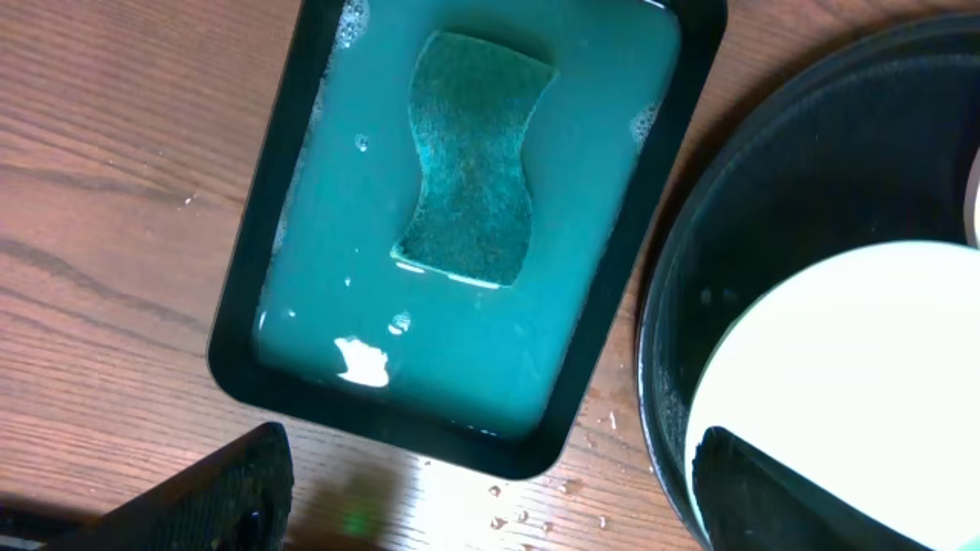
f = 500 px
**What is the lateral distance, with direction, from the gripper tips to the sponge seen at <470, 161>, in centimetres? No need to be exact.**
Left by 1 centimeter

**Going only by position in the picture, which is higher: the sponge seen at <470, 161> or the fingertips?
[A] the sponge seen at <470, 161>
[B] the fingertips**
A

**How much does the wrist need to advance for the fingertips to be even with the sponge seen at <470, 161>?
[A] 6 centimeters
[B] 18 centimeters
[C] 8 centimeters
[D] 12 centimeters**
B

